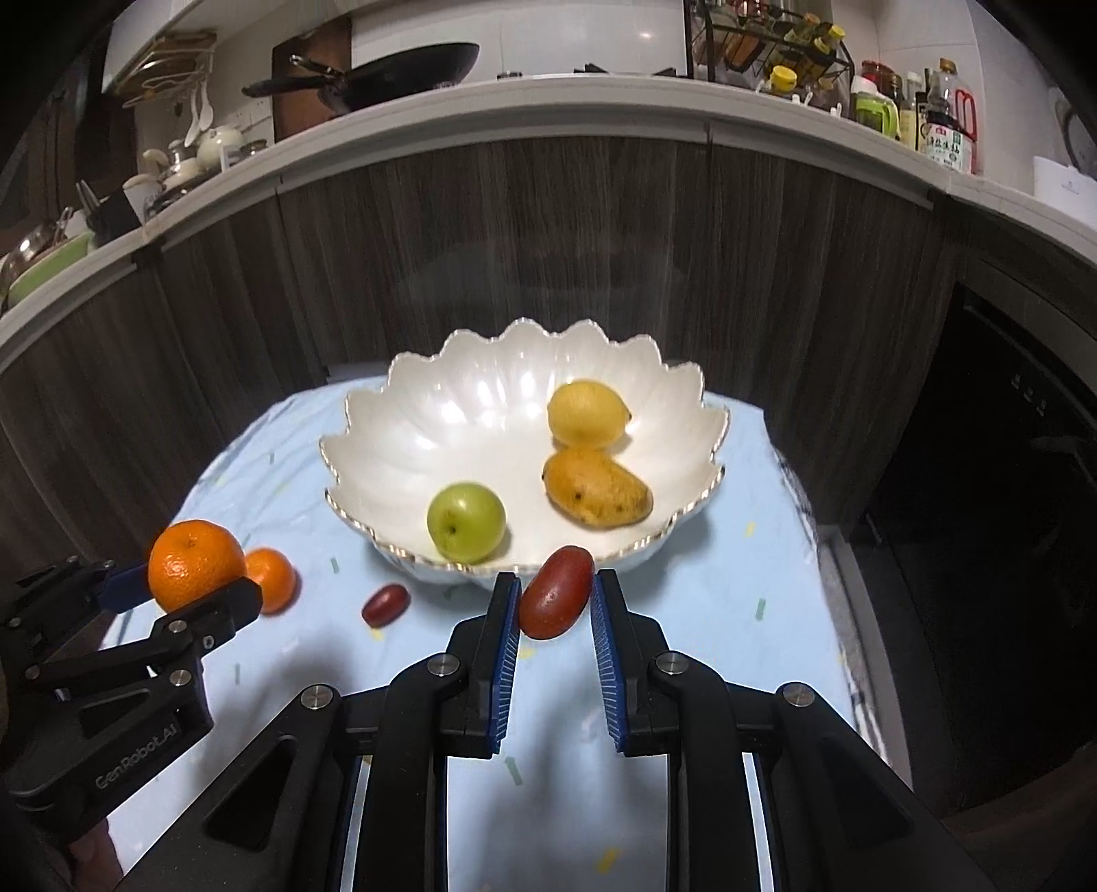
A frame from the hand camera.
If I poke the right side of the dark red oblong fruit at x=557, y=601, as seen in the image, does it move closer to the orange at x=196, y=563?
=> Yes
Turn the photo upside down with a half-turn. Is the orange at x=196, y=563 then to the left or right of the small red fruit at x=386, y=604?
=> Right
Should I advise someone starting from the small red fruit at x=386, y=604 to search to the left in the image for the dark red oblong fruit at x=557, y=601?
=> No
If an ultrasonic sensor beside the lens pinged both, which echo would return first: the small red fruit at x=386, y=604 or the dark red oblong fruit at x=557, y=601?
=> The dark red oblong fruit
